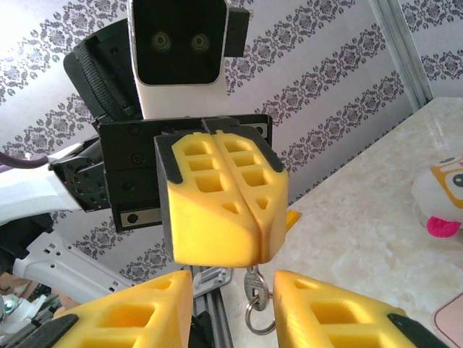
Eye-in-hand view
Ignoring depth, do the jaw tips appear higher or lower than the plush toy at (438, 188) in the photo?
Lower.
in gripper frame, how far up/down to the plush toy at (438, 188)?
Down by 4.4in.
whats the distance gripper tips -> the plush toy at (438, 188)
16.4in.
